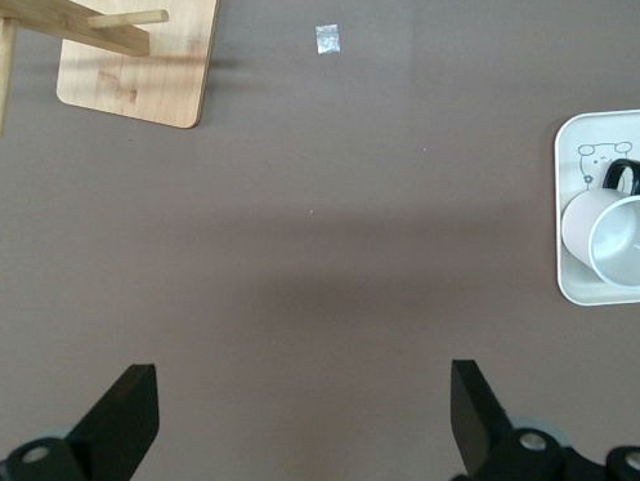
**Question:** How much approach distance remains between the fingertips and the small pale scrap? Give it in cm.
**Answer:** Roughly 39.2 cm

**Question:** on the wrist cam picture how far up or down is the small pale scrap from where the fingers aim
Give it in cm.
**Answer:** 19.1 cm up

